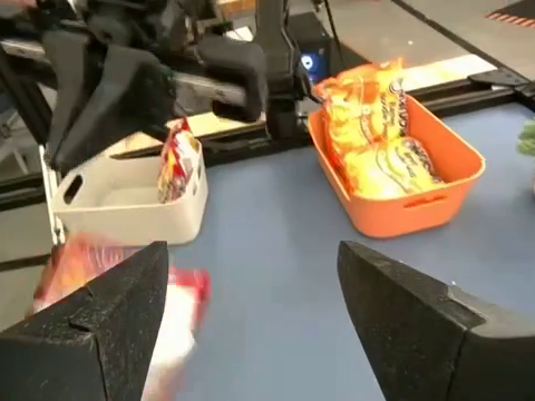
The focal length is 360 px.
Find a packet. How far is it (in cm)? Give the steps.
Position in the image: (389, 172)
Endpoints: (345, 179), (429, 161)
Span in pixels = √((429 − 345)² + (179 − 161)²) = 86 px
Real span ≈ 10.0 cm
Distance = focal length × real span / span in pixels = 360 × 10.0 / 86 = 41.9 cm
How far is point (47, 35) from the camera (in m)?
0.207
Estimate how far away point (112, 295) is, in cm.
7.2
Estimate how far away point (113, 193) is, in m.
0.560
